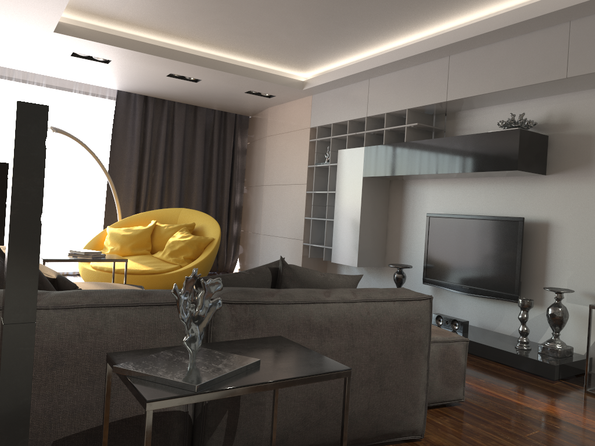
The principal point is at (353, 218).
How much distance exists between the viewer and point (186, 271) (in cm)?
514

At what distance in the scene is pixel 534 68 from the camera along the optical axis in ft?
12.5

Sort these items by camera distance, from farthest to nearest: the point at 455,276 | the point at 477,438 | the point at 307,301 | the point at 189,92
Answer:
the point at 189,92 > the point at 455,276 > the point at 477,438 > the point at 307,301

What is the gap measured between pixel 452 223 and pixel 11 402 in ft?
12.6

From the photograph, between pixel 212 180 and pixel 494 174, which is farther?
pixel 212 180

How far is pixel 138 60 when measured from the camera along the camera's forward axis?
5265 millimetres

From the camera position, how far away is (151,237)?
5728 mm

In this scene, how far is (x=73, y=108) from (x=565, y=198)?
618 cm

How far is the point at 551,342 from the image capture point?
3.73m

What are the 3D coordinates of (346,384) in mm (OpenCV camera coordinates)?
(-24, 504, 1549)

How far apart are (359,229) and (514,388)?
8.40 feet

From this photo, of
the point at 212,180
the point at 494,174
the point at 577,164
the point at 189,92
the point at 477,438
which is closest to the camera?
the point at 477,438

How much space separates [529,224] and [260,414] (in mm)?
2966

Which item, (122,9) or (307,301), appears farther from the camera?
(122,9)

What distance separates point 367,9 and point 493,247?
2.21 meters

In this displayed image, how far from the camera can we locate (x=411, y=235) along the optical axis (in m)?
5.34

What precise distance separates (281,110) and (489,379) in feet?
15.6

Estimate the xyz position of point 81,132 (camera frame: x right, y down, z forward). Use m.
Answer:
(-3.68, -1.16, 6.90)

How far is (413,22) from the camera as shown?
4290 mm

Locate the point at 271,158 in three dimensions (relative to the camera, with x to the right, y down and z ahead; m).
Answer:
(-1.14, -0.83, 7.11)

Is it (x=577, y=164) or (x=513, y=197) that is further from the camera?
(x=513, y=197)

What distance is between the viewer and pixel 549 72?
3.71 m

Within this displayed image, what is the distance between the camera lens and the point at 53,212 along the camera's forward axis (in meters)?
6.73
